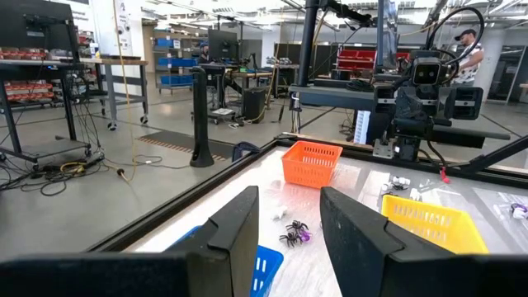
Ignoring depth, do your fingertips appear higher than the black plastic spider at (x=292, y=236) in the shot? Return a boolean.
True.

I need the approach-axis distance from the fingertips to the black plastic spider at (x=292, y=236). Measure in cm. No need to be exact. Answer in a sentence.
Along the tool axis, the black plastic spider at (x=292, y=236) sits beyond the tool tip by 23 centimetres.

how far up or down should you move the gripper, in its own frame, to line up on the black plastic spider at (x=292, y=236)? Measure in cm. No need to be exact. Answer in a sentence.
The up/down move of the end effector in its own frame that lines it up with the black plastic spider at (x=292, y=236) is 20 centimetres down.

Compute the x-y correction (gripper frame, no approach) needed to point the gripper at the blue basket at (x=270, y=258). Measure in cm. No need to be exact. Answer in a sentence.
In gripper coordinates, pointing the fingers straight at the blue basket at (x=270, y=258) calls for a shift of 1 centimetre left and 14 centimetres down.

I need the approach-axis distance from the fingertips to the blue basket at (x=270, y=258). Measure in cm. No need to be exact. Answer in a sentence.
Along the tool axis, the blue basket at (x=270, y=258) sits beyond the tool tip by 13 centimetres.

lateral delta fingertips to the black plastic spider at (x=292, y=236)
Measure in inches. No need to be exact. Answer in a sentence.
The left/right displacement of the black plastic spider at (x=292, y=236) relative to the tool tip is 1 inch right.

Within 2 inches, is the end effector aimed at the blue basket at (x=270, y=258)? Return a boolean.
False

